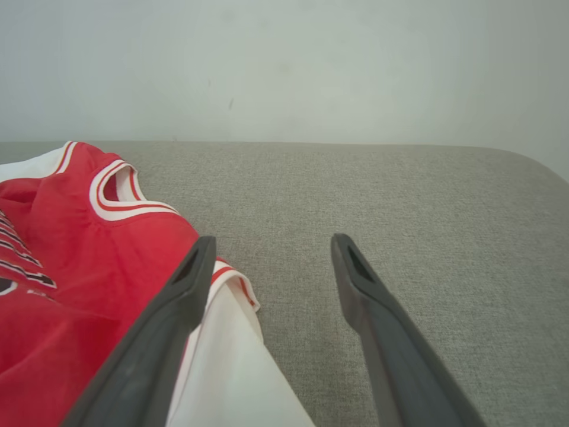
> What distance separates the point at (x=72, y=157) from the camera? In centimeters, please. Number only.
29.4
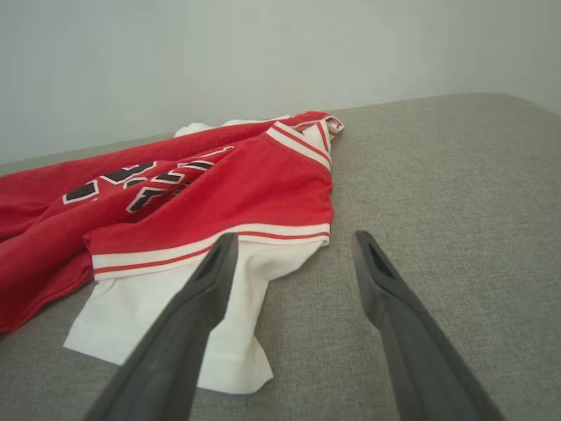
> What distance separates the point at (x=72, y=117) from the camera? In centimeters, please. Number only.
63.2
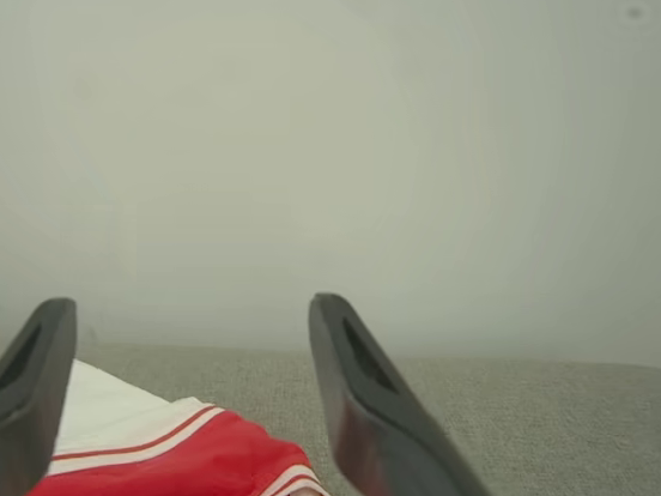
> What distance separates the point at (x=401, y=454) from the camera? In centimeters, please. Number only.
7.8
